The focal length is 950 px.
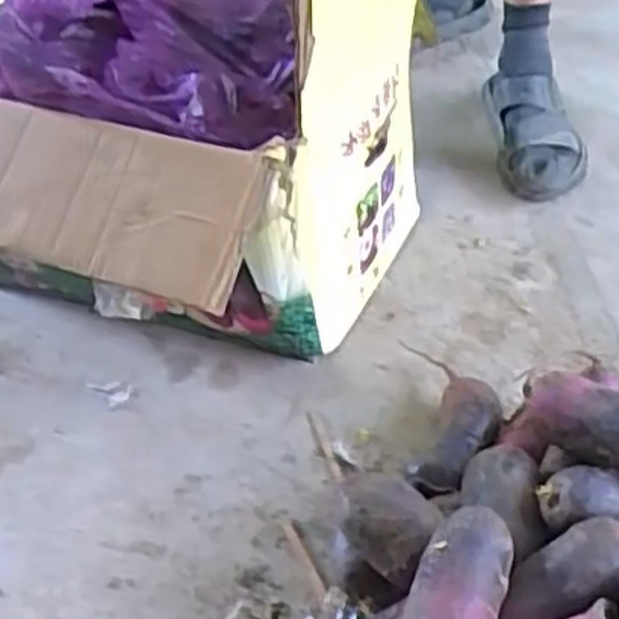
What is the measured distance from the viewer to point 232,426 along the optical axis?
3.152 ft

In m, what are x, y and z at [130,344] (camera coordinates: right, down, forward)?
(-0.195, 0.039, 1.057)

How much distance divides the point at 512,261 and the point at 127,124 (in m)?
0.471

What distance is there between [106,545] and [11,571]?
0.084m

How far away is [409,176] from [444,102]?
40.4cm

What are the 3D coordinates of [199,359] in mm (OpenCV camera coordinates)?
(-118, 54, 1028)

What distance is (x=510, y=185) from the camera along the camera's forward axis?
3.916 ft

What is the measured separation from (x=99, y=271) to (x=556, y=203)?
1.943ft

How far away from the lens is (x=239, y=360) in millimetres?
1022

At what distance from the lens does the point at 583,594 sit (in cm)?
62.4

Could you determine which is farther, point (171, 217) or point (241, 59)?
point (241, 59)

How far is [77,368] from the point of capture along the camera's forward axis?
40.88 inches

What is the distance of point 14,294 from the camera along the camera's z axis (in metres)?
1.145

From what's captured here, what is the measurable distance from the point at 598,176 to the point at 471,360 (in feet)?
1.190

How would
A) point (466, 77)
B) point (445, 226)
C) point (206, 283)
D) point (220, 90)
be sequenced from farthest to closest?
point (466, 77), point (445, 226), point (220, 90), point (206, 283)

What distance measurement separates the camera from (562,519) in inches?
26.39

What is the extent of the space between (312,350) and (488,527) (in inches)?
14.98

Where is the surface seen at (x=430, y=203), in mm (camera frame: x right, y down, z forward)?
(158, -138, 1235)

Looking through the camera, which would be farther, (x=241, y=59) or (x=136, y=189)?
(x=241, y=59)

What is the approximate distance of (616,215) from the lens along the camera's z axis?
1.154m

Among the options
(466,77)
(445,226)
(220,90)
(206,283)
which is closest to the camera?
(206,283)

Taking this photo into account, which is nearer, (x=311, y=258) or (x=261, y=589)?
(x=261, y=589)

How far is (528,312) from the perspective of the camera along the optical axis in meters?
1.033
